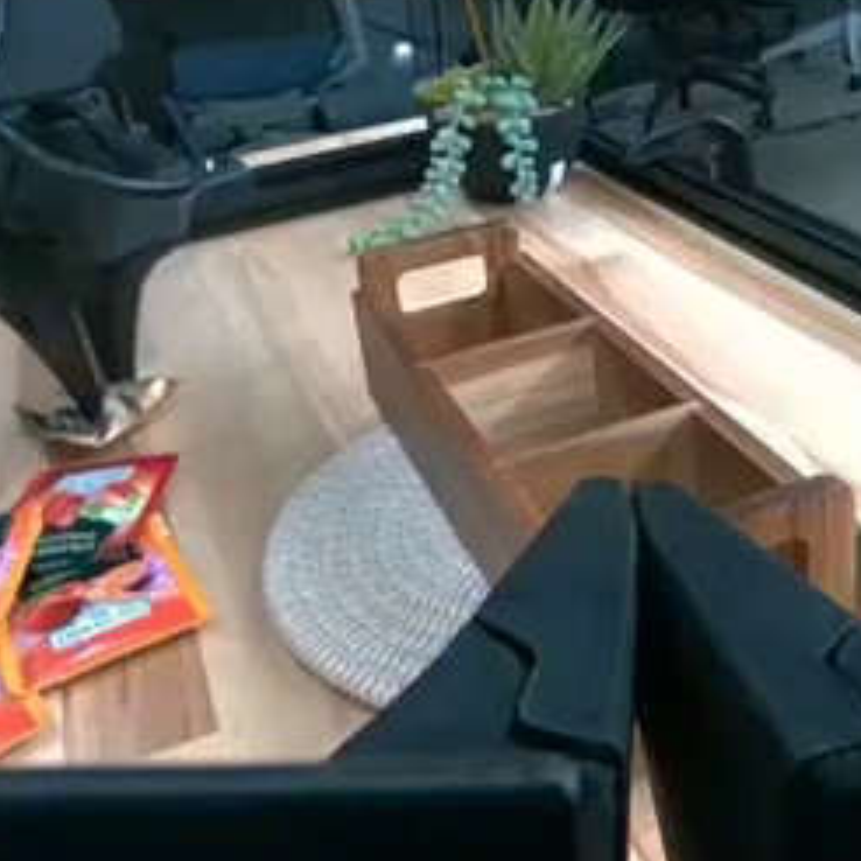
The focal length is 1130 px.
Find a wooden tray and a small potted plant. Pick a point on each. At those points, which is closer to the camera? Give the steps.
Wooden tray: pixel (533, 407), depth: about 41.7 cm
Small potted plant: pixel (502, 103), depth: about 69.3 cm
Depths: 41.7 < 69.3
Answer: wooden tray
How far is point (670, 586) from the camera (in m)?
0.083
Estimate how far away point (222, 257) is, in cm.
70.4
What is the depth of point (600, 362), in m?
0.419
